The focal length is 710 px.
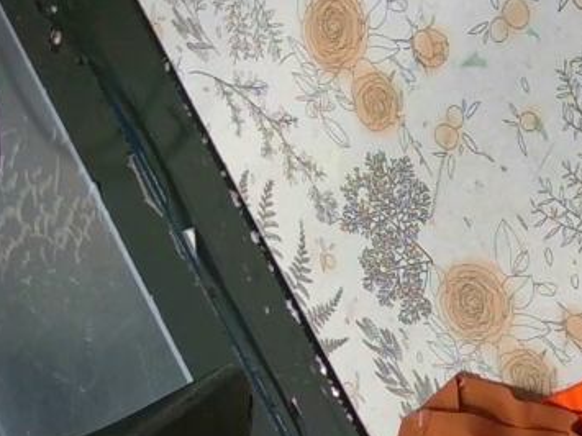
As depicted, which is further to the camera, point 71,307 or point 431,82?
point 71,307

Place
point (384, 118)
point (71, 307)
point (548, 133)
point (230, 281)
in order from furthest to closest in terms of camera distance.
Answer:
point (71, 307)
point (230, 281)
point (384, 118)
point (548, 133)

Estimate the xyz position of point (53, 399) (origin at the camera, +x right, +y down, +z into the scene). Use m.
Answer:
(-0.199, 0.157, 0.653)

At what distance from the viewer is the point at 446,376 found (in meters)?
0.340

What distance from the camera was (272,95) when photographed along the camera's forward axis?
393 mm

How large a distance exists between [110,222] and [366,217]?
0.229 m

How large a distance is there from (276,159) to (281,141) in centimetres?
1.1

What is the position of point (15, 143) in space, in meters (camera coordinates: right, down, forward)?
(-0.200, -0.053, 0.598)

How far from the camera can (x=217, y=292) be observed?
459mm

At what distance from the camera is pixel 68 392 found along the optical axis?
63.0cm

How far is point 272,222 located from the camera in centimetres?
41.2

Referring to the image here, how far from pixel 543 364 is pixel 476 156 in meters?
0.098

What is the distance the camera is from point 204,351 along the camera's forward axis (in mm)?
477

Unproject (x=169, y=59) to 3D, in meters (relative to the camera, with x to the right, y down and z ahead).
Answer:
(-0.067, -0.091, 0.450)

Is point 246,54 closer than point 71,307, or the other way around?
point 246,54

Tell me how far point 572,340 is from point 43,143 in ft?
1.375

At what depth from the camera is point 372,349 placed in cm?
37.3

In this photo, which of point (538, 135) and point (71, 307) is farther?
point (71, 307)

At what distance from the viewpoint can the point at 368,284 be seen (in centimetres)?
36.7

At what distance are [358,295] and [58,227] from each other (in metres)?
0.291

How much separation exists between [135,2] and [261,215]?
15.1 cm

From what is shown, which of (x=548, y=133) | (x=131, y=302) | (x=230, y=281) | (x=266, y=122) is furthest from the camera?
(x=131, y=302)

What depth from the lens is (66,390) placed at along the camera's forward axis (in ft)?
2.069
